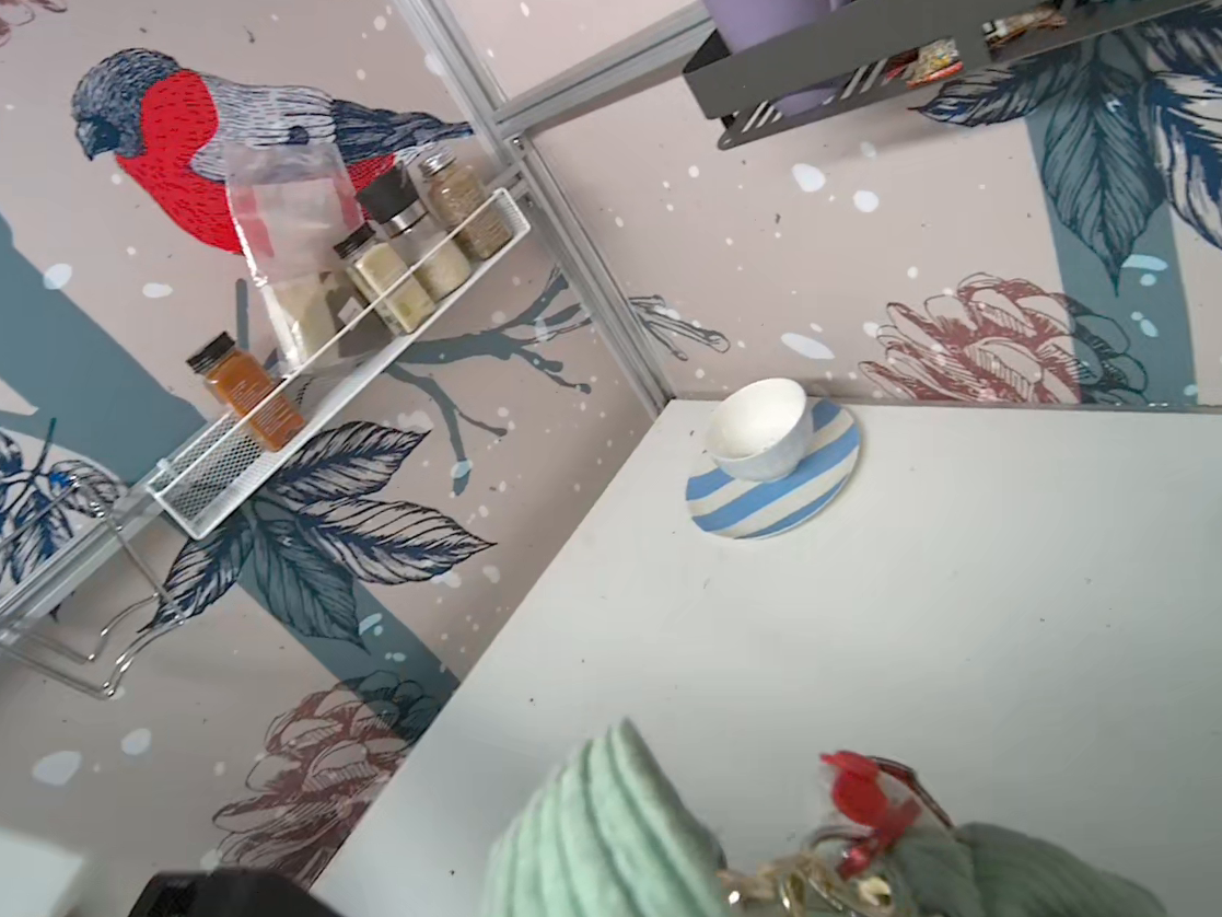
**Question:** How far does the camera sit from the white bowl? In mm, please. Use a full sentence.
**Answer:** The range from the camera to the white bowl is 815 mm.

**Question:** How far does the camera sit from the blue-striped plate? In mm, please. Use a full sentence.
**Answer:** The range from the camera to the blue-striped plate is 793 mm.

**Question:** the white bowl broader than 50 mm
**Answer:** yes

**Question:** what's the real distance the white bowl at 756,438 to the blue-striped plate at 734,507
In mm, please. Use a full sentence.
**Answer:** In the real scene, the white bowl at 756,438 and the blue-striped plate at 734,507 are separated by 77 mm, point to point.

